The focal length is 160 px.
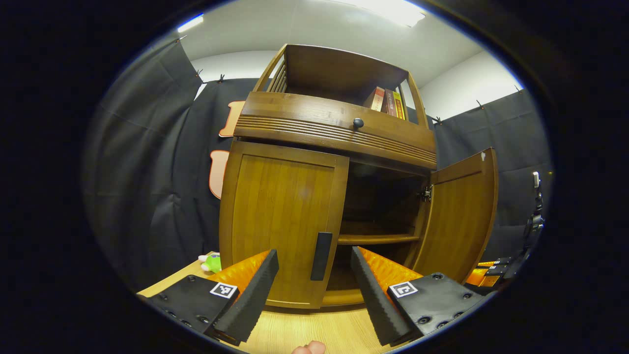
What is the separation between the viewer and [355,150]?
1.117 ft

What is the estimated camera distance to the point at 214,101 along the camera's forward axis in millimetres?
837

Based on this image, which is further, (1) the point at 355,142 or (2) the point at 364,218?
(2) the point at 364,218

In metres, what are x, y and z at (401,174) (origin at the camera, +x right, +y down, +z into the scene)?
(0.264, -0.014, 0.421)

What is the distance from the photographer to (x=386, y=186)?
2.045ft

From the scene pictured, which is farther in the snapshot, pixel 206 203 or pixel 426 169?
pixel 206 203

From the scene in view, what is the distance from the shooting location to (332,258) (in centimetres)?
33.2

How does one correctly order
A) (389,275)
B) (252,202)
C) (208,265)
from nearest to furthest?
(389,275), (252,202), (208,265)

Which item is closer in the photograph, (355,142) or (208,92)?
(355,142)

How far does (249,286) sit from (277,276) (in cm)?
31.3

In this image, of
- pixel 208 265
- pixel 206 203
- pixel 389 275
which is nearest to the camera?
pixel 389 275

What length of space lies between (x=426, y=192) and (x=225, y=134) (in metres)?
1.024

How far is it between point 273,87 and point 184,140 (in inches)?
27.97

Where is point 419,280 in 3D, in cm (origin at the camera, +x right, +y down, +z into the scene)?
(6.9, 7.4, 6.3)

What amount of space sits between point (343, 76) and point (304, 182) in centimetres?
69.9

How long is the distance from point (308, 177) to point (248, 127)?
0.191 m

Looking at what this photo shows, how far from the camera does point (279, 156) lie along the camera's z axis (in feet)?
1.091

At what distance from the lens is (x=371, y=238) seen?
37.3 centimetres

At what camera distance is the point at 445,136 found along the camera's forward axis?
862mm

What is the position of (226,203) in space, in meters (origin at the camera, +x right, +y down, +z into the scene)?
(-0.194, 0.062, 0.306)

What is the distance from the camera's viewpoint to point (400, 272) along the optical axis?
3.32 inches

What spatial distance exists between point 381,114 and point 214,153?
0.885 meters

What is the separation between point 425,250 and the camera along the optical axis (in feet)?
0.996
